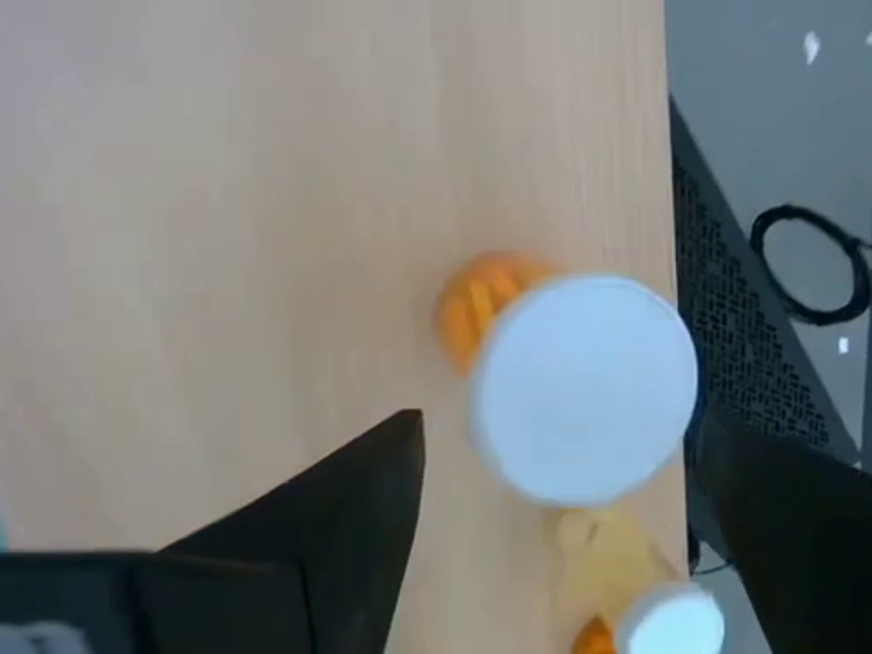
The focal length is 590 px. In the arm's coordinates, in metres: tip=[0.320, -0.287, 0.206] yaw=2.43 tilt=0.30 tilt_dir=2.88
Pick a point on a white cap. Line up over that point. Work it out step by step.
White cap: at (587, 371)
Spot straight below the gripper: (560, 429)
Error right in the image ≈ 0.004 m
Error up in the image ≈ 0.012 m
Image right, in the arm's axes = (cos(yaw), sin(yaw)) = (cos(2.43), sin(2.43)) = (-0.757, 0.653)
Image up, in the arm's axes = (-sin(yaw), cos(yaw)) = (-0.653, -0.757)
Move = error right × image right + error up × image up = 0.004 × (-0.757, 0.653) + 0.012 × (-0.653, -0.757) = (-0.011, -0.006) m
New position = tip + move = (0.320, -0.287) + (-0.011, -0.006) = (0.309, -0.293) m
Length of the move = √((-0.011)² + (-0.006)²) = 0.013 m
Lined up to begin with (within 0.02 m)? 0.013 < 0.02, so yes
